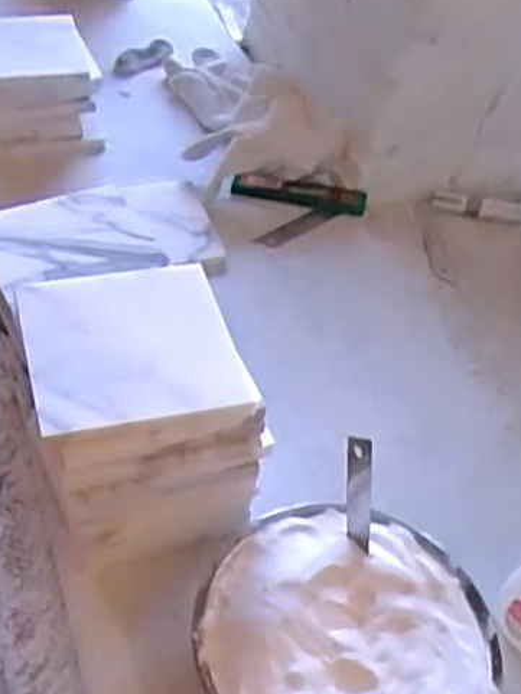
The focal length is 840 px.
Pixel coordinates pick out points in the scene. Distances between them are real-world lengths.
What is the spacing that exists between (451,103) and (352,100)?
79 millimetres

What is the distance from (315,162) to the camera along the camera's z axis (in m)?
0.734

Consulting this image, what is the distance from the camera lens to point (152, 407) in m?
0.387

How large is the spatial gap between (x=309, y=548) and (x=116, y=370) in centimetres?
14.4

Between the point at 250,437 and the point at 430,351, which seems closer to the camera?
the point at 250,437

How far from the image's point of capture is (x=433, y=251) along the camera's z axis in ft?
2.420

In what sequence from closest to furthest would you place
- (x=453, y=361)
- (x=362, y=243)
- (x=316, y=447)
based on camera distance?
(x=316, y=447)
(x=453, y=361)
(x=362, y=243)

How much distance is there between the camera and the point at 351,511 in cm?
47.4

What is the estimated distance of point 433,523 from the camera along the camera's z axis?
52.8cm

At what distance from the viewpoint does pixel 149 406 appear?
1.274 feet

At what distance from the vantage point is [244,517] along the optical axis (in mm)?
475

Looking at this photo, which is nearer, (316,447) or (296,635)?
(296,635)

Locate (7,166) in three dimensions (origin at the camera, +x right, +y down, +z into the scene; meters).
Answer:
(-0.224, -0.160, 0.743)

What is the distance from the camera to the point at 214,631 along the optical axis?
1.339 feet

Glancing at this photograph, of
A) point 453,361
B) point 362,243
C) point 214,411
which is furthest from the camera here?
point 362,243

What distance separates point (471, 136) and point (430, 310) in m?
0.164

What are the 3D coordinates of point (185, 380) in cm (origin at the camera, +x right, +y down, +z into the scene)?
(-3.6, 1.6, 40.1)

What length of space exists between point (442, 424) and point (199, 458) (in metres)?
0.228

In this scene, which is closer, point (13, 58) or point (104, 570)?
point (104, 570)

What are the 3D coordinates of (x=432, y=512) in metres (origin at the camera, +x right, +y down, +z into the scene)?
(0.107, 0.104, 0.532)

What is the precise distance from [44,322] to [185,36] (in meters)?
0.605

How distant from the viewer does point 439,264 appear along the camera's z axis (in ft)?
2.335

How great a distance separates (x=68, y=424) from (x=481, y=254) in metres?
0.470
